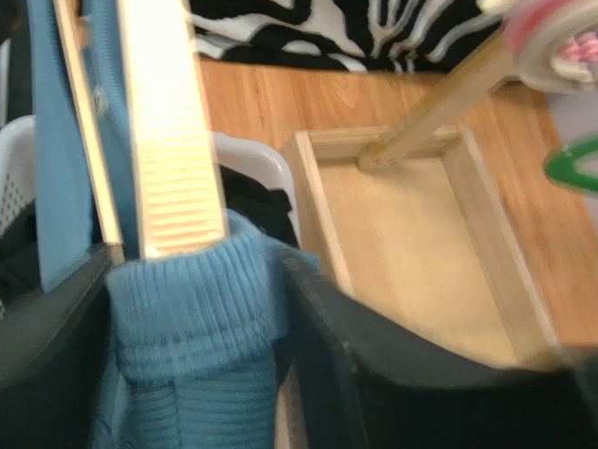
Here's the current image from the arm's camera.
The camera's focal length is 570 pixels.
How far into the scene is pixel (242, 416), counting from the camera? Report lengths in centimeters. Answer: 11.8 cm.
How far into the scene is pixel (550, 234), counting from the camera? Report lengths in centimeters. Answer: 79.1 cm.
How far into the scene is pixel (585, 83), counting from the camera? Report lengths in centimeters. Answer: 31.3 cm.
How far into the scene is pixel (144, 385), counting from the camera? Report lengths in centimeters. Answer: 11.3 cm.
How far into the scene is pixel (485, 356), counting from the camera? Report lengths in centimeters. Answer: 67.1 cm.
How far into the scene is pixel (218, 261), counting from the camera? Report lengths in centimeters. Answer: 11.8 cm.
